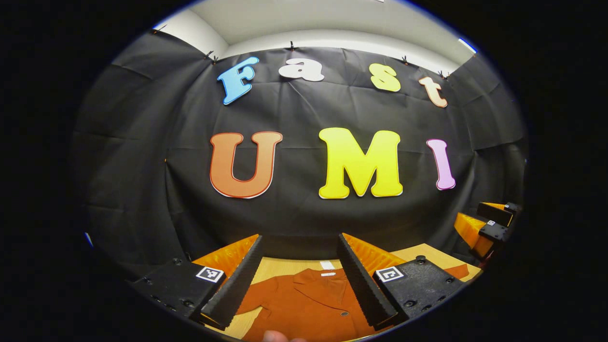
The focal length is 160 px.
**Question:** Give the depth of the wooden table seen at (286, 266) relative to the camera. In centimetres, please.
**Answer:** ~53.8 centimetres.

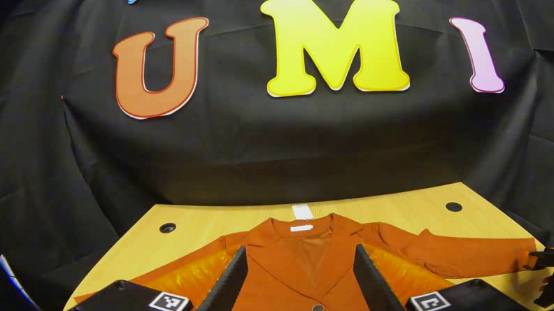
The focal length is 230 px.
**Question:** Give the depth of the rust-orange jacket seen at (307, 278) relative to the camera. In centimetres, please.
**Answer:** ~35.7 centimetres.

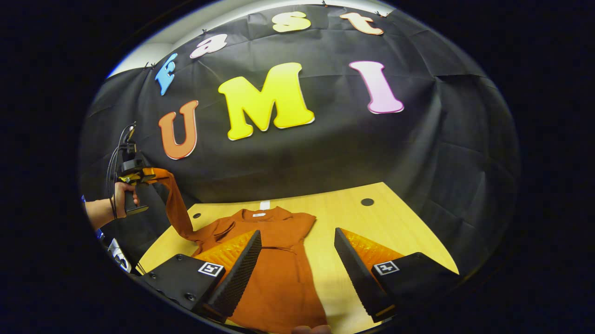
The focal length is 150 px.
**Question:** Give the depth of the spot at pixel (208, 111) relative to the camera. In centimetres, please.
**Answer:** ~53.2 centimetres.

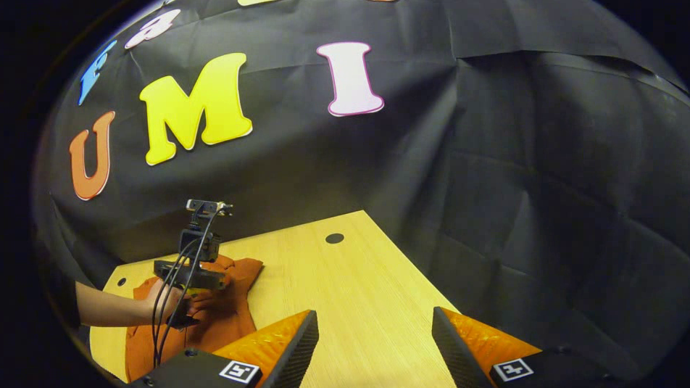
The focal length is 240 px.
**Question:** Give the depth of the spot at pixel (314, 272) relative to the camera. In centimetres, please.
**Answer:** ~54.0 centimetres.

